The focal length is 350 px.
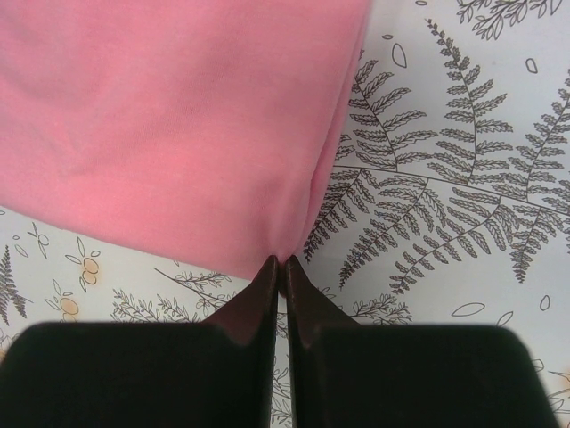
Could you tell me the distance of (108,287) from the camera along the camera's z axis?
0.188 m

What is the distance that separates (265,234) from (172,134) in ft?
0.178

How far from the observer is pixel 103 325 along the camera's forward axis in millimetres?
34

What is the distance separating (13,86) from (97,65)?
0.148 ft

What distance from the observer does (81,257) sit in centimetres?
18.6

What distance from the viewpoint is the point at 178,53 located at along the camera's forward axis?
0.411ft

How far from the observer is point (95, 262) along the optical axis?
0.184 meters

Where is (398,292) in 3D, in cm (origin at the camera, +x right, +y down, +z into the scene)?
(4.6, 3.0, 14.3)

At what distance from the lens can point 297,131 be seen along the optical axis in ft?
0.418

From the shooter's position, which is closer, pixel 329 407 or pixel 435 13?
pixel 329 407

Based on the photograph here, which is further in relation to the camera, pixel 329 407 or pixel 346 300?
pixel 346 300

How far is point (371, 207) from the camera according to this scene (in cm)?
13.5

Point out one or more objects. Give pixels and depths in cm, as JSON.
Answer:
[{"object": "pink t-shirt", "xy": [178, 124], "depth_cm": 13.5}]

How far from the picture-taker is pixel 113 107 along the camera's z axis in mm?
138

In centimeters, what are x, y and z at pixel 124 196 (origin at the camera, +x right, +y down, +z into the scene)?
(-7.1, -0.9, 15.3)

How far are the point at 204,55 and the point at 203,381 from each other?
0.391 ft

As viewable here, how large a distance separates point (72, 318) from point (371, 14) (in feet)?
0.717

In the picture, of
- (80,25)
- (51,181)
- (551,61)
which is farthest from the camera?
(51,181)
